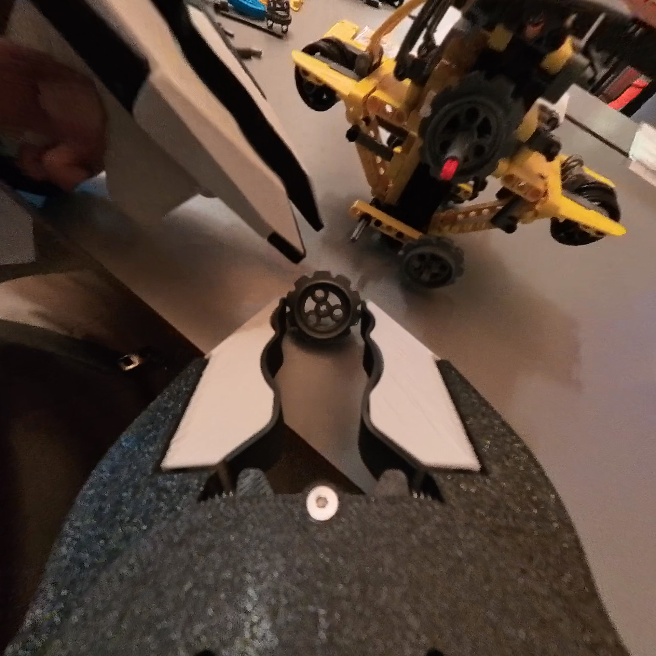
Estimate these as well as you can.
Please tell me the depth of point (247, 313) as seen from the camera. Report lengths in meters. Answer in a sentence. Point (247, 313) has a depth from the camera of 0.152 meters.
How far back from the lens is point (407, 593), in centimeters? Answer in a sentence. The estimated depth of point (407, 593) from the camera is 4.1 centimeters.
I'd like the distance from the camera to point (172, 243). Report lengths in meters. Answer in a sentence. Seen from the camera, point (172, 243) lies at a depth of 0.159 meters.
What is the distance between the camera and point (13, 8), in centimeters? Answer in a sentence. Point (13, 8) has a depth from the camera of 8.3 centimeters.
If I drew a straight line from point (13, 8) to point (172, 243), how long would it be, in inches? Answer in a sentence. The vector from point (13, 8) to point (172, 243) has a length of 3.5 inches.
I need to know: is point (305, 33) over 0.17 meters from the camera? yep
